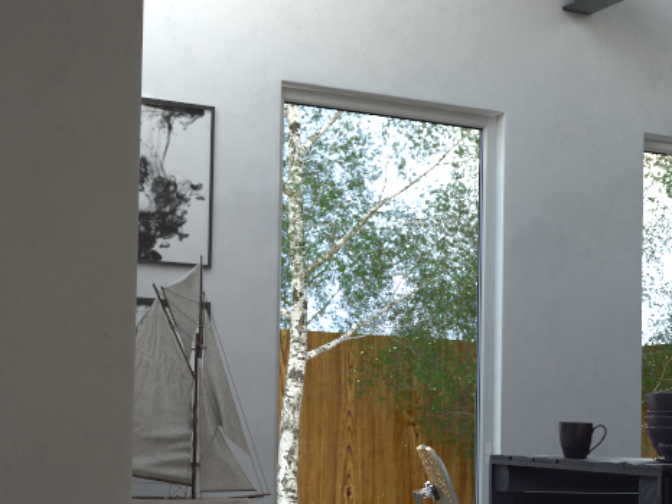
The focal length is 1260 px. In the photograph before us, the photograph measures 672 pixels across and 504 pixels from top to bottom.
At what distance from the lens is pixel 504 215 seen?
512 centimetres

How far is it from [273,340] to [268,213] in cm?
46

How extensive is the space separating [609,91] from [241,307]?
1.92m

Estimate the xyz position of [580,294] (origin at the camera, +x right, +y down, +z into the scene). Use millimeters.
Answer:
(978, 180, 5255)

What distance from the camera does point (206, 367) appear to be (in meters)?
3.95

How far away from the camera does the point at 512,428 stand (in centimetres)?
503

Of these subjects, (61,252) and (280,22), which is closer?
(61,252)

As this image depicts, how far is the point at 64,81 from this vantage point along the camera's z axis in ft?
7.99

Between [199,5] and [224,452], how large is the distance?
5.41 feet

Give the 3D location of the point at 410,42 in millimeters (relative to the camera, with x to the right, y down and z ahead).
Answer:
(284, -797, 4995)

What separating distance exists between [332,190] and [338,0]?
0.71 m

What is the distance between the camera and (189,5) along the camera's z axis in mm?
4564

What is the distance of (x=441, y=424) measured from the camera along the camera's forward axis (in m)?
4.99

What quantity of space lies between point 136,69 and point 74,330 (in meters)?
0.54

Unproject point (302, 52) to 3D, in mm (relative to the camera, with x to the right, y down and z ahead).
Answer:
(-123, -733, 4762)

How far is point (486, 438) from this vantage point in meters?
5.03

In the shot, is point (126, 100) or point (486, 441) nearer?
point (126, 100)

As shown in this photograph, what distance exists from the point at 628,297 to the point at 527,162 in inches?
28.3

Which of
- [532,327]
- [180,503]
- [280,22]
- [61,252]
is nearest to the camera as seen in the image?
[61,252]

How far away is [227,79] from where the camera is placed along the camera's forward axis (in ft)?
15.1

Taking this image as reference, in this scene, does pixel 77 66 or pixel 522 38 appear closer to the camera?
pixel 77 66

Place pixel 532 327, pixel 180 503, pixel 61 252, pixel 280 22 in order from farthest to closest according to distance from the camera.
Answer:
1. pixel 532 327
2. pixel 280 22
3. pixel 180 503
4. pixel 61 252

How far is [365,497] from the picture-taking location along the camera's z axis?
4.79 metres
